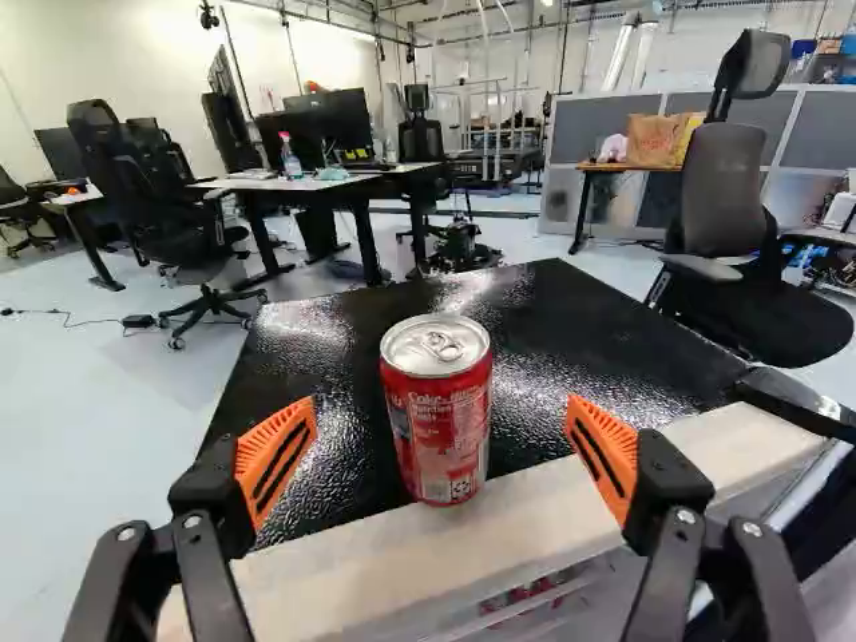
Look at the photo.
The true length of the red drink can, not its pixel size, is 11cm.
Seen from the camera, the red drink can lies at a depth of 15cm.
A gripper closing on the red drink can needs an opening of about 5cm.
